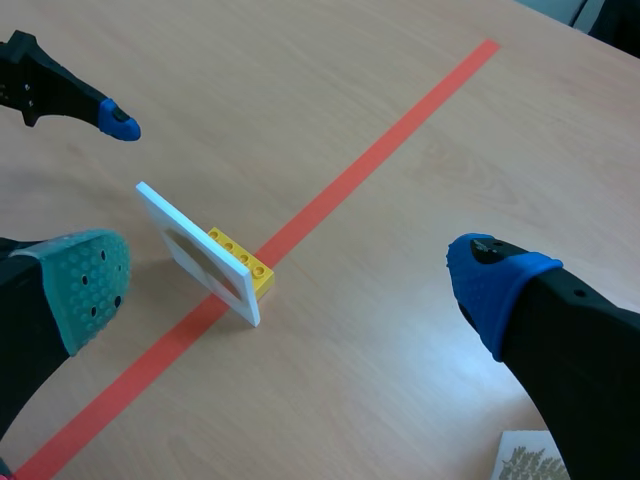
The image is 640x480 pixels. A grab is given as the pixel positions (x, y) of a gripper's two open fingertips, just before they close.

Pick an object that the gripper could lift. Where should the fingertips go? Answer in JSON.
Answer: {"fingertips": [[174, 267], [211, 220]]}

